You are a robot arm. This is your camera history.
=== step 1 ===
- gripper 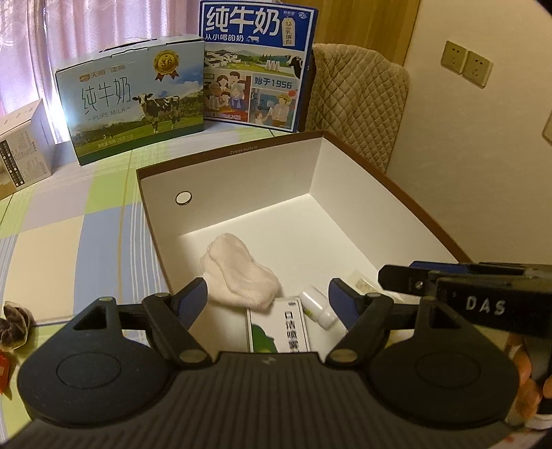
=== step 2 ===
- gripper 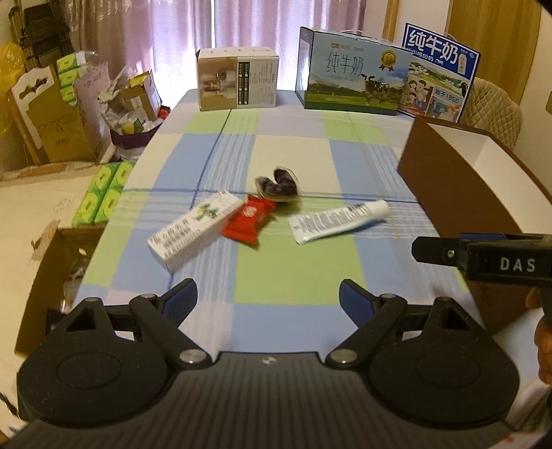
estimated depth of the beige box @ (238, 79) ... 507 millimeters
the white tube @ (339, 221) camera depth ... 325 millimeters
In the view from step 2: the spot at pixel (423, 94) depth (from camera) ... 568 millimeters
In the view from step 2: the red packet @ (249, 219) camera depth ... 303 millimeters
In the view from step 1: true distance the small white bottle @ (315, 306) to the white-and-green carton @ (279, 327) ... 49 millimeters
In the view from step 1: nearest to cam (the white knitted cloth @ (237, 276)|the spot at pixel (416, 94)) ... The white knitted cloth @ (237, 276)
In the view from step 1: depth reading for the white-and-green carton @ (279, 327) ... 225 millimeters
